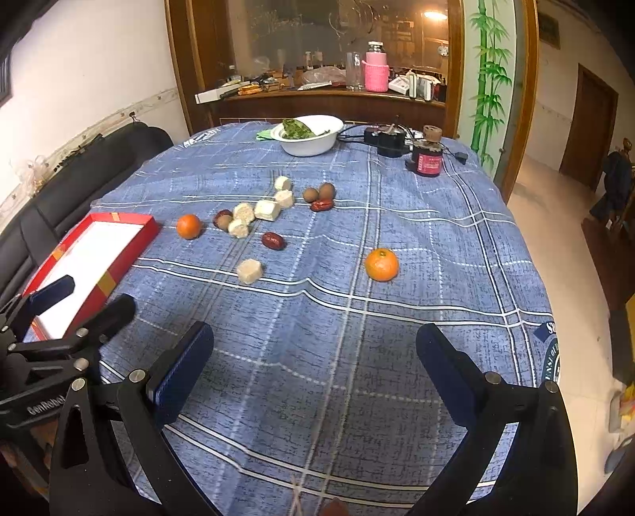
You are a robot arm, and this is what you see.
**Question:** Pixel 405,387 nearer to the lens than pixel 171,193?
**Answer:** Yes.

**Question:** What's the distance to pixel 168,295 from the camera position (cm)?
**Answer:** 23.7 cm.

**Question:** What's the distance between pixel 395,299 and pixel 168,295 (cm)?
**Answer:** 23.8 cm.

